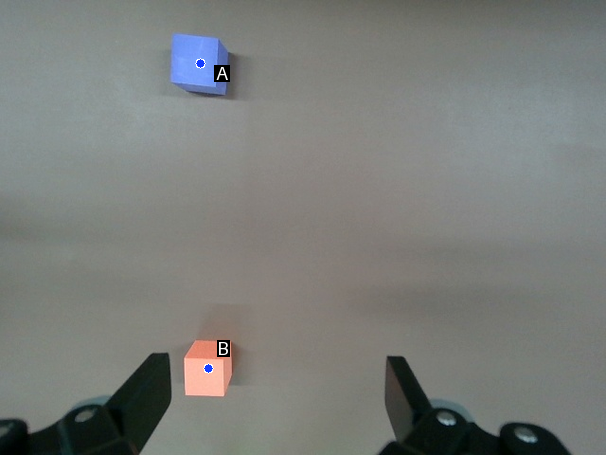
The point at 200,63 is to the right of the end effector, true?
no

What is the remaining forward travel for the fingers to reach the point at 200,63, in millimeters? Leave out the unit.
339

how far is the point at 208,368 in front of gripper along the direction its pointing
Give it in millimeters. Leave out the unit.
371

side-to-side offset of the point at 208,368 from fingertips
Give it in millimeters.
132 left

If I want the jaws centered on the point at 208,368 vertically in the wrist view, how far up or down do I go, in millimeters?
196 down

